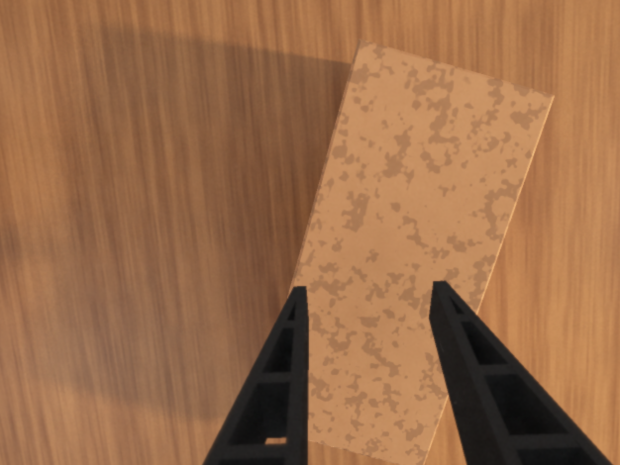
Q: Check: pixel (x=331, y=15) nearer than 70 mm to camera? Yes or no?
A: no
Q: ok so the box @ (x=402, y=232) and pixel (x=165, y=35), which one is further away from the camera in this shot
Reply in plain English.
A: Measured from the camera, the farther of the box @ (x=402, y=232) and pixel (x=165, y=35) is pixel (x=165, y=35).
Q: camera to pixel (x=571, y=400) distance pls
Reply in plain English.
A: The camera depth at pixel (x=571, y=400) is 171 mm.
Q: depth from camera for pixel (x=402, y=85)
Reply in plain English.
A: Measured from the camera, pixel (x=402, y=85) is 124 mm away.
Q: Estimate how far from the lens pixel (x=172, y=21) is. Reply in plain English.
A: From the viewpoint of this photo, pixel (x=172, y=21) is 157 mm away.
